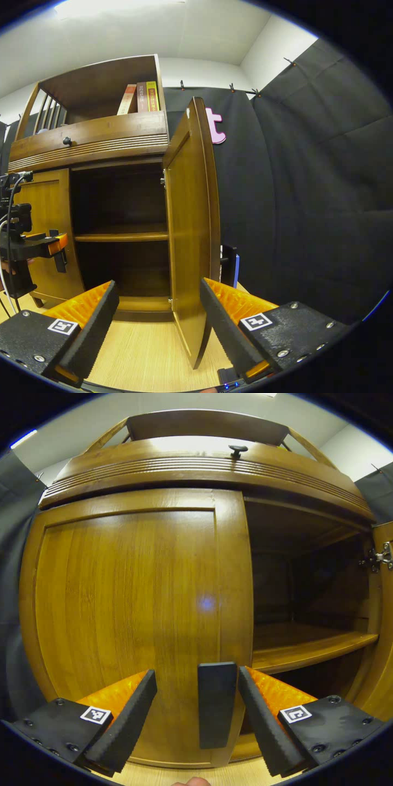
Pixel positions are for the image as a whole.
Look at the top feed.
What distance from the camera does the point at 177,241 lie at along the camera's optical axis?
13.21 inches

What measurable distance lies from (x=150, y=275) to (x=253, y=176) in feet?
2.876

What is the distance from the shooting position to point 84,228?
512 millimetres

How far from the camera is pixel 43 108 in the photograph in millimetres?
564

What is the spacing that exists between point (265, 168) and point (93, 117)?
3.758 feet

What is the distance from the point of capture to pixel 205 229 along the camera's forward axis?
165mm

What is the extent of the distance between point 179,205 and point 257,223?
0.870 m

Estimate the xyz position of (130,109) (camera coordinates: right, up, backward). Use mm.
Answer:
(-252, 424, -616)

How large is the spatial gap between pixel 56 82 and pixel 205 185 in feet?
3.262

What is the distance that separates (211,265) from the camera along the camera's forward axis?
0.150 m

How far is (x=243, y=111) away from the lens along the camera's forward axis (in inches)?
43.61

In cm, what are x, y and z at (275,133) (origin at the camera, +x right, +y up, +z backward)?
(58.1, 48.2, -105.8)

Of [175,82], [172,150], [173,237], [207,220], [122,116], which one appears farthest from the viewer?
[175,82]

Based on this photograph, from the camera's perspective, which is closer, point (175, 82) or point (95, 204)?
point (95, 204)

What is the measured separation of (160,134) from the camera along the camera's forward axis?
0.450 metres

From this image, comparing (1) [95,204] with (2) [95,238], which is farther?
(1) [95,204]

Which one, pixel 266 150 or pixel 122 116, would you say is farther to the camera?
pixel 266 150

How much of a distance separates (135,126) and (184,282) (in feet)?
1.509

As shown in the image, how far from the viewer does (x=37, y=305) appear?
355 millimetres

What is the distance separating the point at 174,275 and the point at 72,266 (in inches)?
12.87

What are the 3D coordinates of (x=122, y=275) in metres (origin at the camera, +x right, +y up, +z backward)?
(-0.352, -0.456, -0.735)

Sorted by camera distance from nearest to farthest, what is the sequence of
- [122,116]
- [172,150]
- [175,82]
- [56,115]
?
[172,150]
[122,116]
[56,115]
[175,82]

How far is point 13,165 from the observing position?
13.71 inches
